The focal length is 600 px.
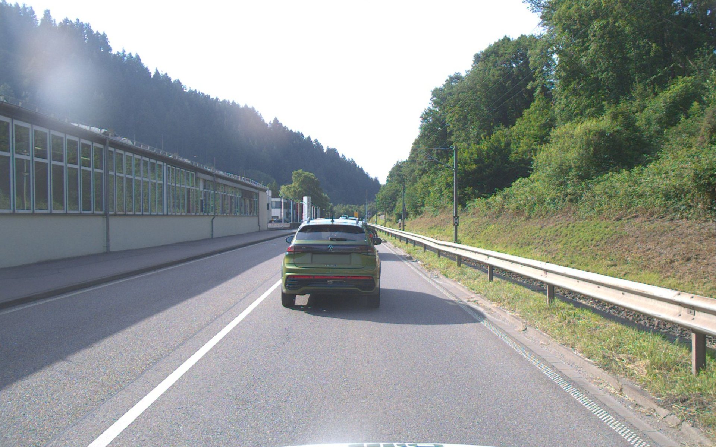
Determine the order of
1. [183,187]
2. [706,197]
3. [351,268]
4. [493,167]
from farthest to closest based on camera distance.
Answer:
[493,167] → [183,187] → [706,197] → [351,268]

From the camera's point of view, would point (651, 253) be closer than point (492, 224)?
Yes

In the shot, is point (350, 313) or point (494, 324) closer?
point (494, 324)

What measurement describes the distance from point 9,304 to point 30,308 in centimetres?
31

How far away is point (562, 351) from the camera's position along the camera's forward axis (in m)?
7.17

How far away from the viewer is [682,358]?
585 centimetres

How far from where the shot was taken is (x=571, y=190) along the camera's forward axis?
3856 centimetres

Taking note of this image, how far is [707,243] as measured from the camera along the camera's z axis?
20.9 meters

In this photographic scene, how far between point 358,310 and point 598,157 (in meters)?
35.2

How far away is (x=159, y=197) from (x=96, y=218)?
22.6 ft

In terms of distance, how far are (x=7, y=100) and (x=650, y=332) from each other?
16728 millimetres

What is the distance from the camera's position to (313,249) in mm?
9570

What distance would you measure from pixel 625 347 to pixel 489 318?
3062 millimetres

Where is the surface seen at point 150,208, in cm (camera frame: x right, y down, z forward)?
(-955, -51, 2689)

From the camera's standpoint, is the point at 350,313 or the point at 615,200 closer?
the point at 350,313

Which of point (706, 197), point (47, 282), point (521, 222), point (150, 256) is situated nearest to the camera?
point (47, 282)

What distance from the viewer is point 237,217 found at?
48436 millimetres

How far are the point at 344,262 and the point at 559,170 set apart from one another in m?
34.1

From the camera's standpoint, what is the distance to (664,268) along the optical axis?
68.8 ft

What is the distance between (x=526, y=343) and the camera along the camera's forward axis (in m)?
7.63

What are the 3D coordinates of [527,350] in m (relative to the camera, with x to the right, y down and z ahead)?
(1.93, 1.47, 7.10)

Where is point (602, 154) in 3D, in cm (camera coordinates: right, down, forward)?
(1599, -417, 4029)

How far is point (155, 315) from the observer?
9503mm
